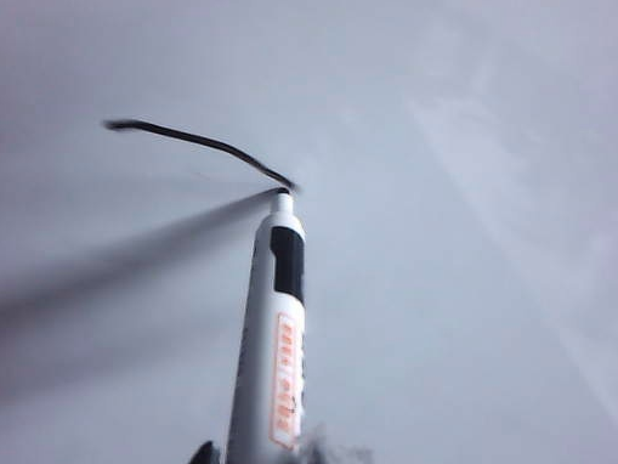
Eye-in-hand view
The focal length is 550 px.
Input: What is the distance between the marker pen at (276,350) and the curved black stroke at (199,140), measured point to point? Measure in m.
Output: 0.097 metres
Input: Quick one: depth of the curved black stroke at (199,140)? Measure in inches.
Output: 7.1 inches
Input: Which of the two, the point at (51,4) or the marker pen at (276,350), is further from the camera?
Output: the point at (51,4)
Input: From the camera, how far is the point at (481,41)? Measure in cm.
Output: 16.5 centimetres
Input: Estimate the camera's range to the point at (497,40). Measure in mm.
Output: 165 millimetres
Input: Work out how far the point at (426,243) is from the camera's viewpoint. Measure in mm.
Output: 193 millimetres
